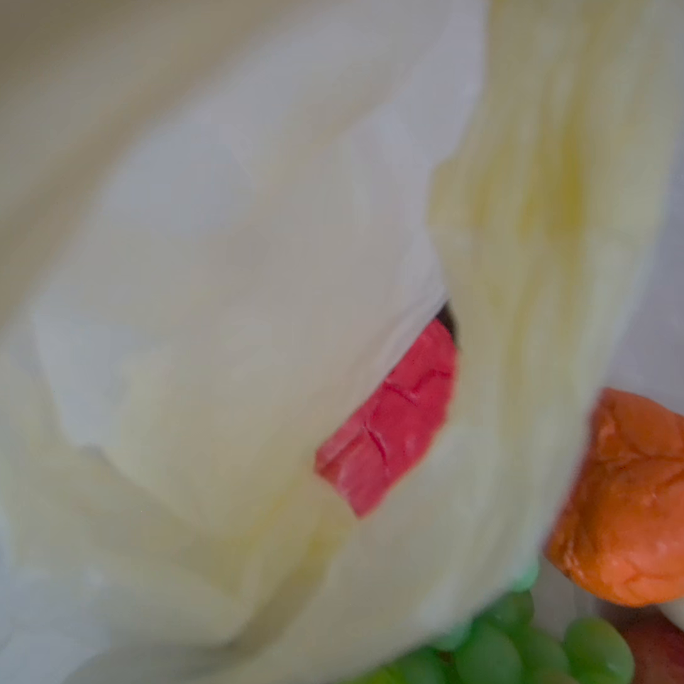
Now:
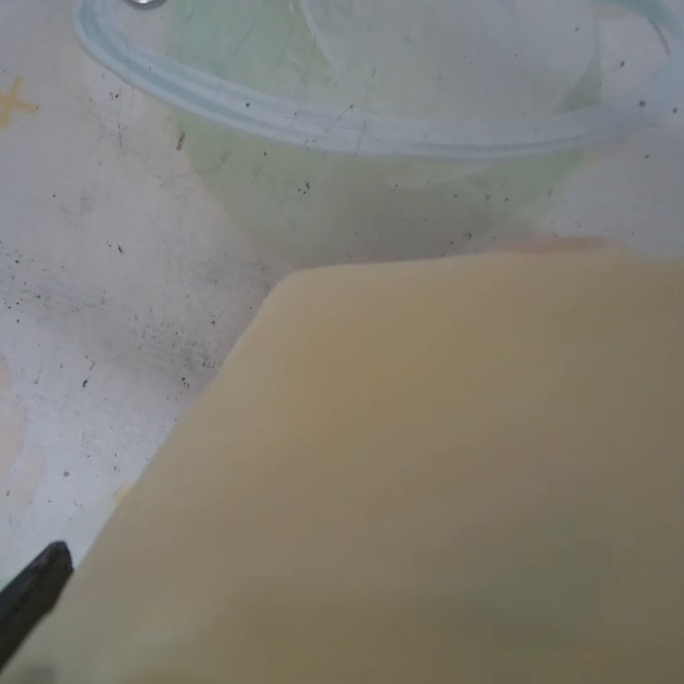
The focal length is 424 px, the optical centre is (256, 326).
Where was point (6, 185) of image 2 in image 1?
out of view
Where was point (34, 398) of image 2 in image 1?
out of view
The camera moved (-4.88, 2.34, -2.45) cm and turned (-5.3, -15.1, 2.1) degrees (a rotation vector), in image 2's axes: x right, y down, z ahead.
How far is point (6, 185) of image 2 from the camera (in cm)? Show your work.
Same point in image 1: out of view, so can't triangulate
Estimated depth ≈ 18.7 cm
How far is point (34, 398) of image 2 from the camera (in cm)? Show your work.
Same point in image 1: out of view, so can't triangulate
Estimated depth ≈ 17.8 cm
